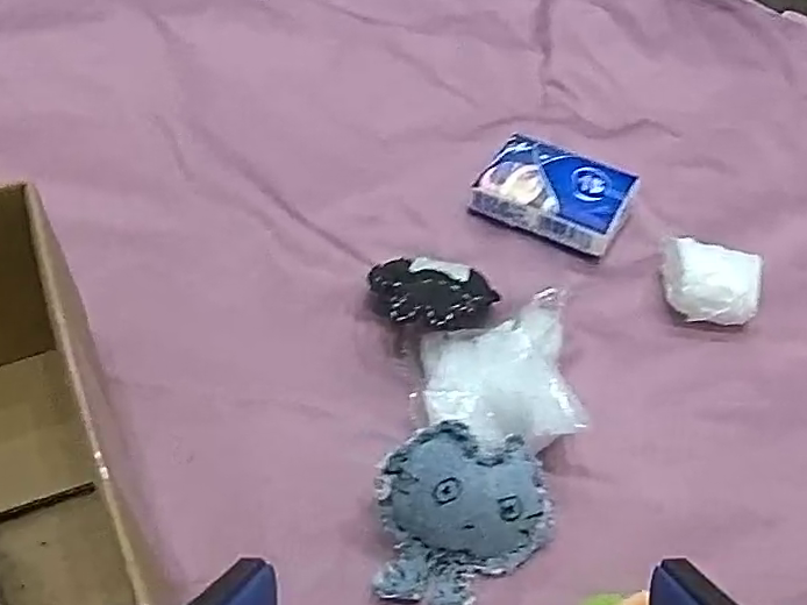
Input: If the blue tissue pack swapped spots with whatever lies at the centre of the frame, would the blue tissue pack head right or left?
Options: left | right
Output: left
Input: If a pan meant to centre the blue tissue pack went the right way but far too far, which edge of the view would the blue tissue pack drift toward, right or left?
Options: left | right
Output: left
